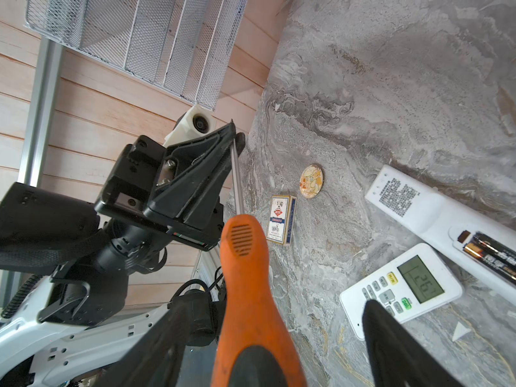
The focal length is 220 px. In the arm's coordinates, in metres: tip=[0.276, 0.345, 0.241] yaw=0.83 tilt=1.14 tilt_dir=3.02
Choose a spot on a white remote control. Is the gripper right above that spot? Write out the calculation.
White remote control: at (413, 285)
Going straight down, the gripper lands at: (434, 292)
Gap right in the image ≈ -0.019 m
Gap up in the image ≈ 0.006 m
Image right, in the arm's axes = (cos(yaw), sin(yaw)) = (cos(0.83), sin(0.83)) = (0.675, 0.738)
Image up, in the arm's axes = (-sin(yaw), cos(yaw)) = (-0.738, 0.675)
Move = gap right × image right + gap up × image up = -0.019 × (0.675, 0.738) + 0.006 × (-0.738, 0.675) = (-0.017, -0.010) m
Goal = tip + move = (0.276, 0.345) + (-0.017, -0.010) = (0.259, 0.335) m
Distance to move = √((-0.017)² + (-0.010)²) = 0.01972 m
Lined up (within 0.02 m)? 0.01972 < 0.02, so yes
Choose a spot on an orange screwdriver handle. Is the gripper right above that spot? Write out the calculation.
Orange screwdriver handle: at (269, 358)
Going straight down, the gripper lands at: (434, 292)
Gap right in the image ≈ 0.024 m (measured parallel to the ground, though from here the point appears left of the landing spot)
Gap up in the image ≈ -0.007 m
Image right, in the arm's axes = (cos(yaw), sin(yaw)) = (cos(0.83), sin(0.83)) = (0.675, 0.738)
Image up, in the arm's axes = (-sin(yaw), cos(yaw)) = (-0.738, 0.675)
Move = gap right × image right + gap up × image up = 0.024 × (0.675, 0.738) + (-0.007) × (-0.738, 0.675) = (0.021, 0.013) m
Goal = tip + move = (0.276, 0.345) + (0.021, 0.013) = (0.297, 0.358) m
Distance to move = √(0.021² + 0.013²) = 0.025 m
Lined up (within 0.02 m)? 0.025 ≥ 0.02, so no
